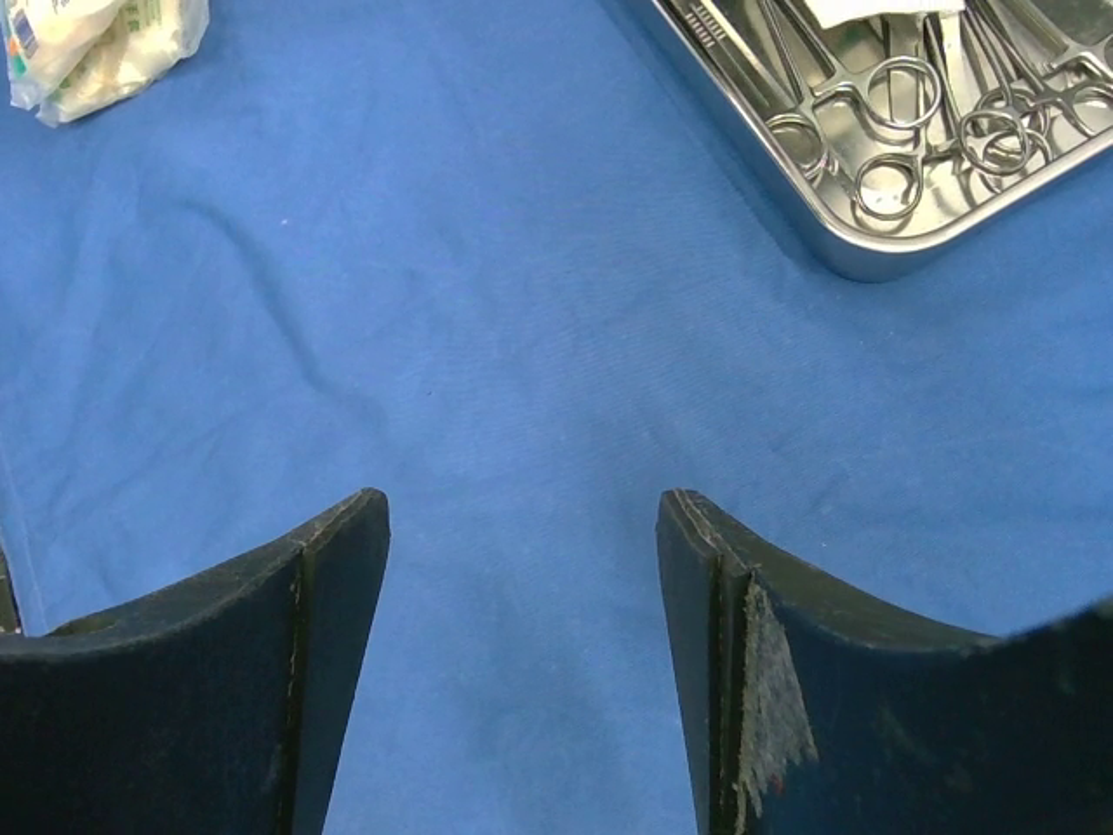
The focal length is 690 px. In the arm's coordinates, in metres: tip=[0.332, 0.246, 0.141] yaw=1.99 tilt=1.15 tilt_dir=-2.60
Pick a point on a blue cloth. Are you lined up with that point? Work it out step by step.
Blue cloth: pixel (430, 251)
Where the gripper would land, going straight down: (606, 542)
Error right in the image: about -0.074 m
Error up in the image: about 0.128 m
Image right, in the arm's axes = (cos(yaw), sin(yaw)) = (cos(1.99), sin(1.99)) = (-0.407, 0.913)
Image up, in the arm's axes = (-sin(yaw), cos(yaw)) = (-0.913, -0.407)
Move = error right * image right + error up * image up = -0.074 * (-0.407, 0.913) + 0.128 * (-0.913, -0.407) = (-0.087, -0.120) m
New position = tip + move = (0.332, 0.246) + (-0.087, -0.120) = (0.245, 0.126) m
Length of the move = sqrt((-0.087)^2 + (-0.120)^2) = 0.148 m
Lined up (within 0.02 m)? 0.148 >= 0.02, so no
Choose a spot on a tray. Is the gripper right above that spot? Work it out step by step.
Tray: pixel (720, 42)
Where the gripper would land, going straight down: (606, 542)
Error right in the image: about 0.057 m
Error up in the image: about 0.208 m
Image right, in the arm's axes = (cos(yaw), sin(yaw)) = (cos(1.99), sin(1.99)) = (-0.407, 0.913)
Image up, in the arm's axes = (-sin(yaw), cos(yaw)) = (-0.913, -0.407)
Move = error right * image right + error up * image up = 0.057 * (-0.407, 0.913) + 0.208 * (-0.913, -0.407) = (-0.213, -0.033) m
New position = tip + move = (0.332, 0.246) + (-0.213, -0.033) = (0.119, 0.213) m
Length of the move = sqrt((-0.213)^2 + (-0.033)^2) = 0.216 m
Lined up (within 0.02 m)? 0.216 >= 0.02, so no
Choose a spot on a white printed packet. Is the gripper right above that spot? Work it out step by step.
White printed packet: pixel (152, 33)
Where the gripper would land, going straight down: (606, 542)
Error right in the image: about -0.220 m
Error up in the image: about 0.257 m
Image right, in the arm's axes = (cos(yaw), sin(yaw)) = (cos(1.99), sin(1.99)) = (-0.407, 0.913)
Image up, in the arm's axes = (-sin(yaw), cos(yaw)) = (-0.913, -0.407)
Move = error right * image right + error up * image up = -0.220 * (-0.407, 0.913) + 0.257 * (-0.913, -0.407) = (-0.145, -0.305) m
New position = tip + move = (0.332, 0.246) + (-0.145, -0.305) = (0.187, -0.059) m
Length of the move = sqrt((-0.145)^2 + (-0.305)^2) = 0.338 m
Lined up (within 0.02 m)? 0.338 >= 0.02, so no
